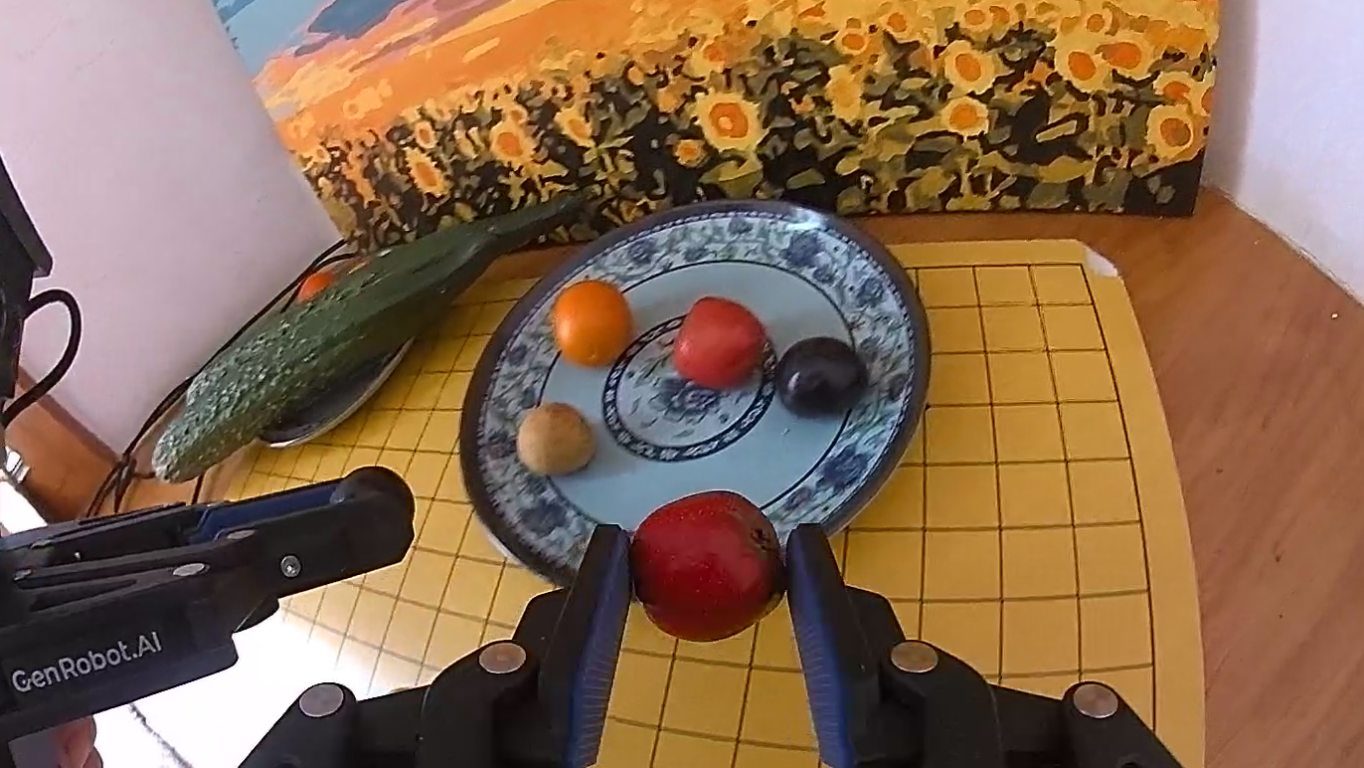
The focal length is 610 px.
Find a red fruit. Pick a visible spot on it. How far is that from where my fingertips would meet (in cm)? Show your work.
Where the fingertips would meet: at (718, 551), depth ≈ 12.9 cm
Red fruit: at (709, 578), depth ≈ 10.9 cm
Ahead = object depth - fingertip depth = 10.9 - 12.9 = -2.0 cm
Right of the fingertips ≈ -0.2 cm
Down from the fingertips ≈ 0.0 cm
Straight-line distance = √(ahead² + right² + down²) = √((-2.0)² + (-0.2)² + 0.0²) = 2.0 cm
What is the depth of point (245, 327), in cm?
38.7
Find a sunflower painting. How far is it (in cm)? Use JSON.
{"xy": [762, 46], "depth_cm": 21.8}
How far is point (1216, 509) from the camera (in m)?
0.145
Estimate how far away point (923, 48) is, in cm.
20.2
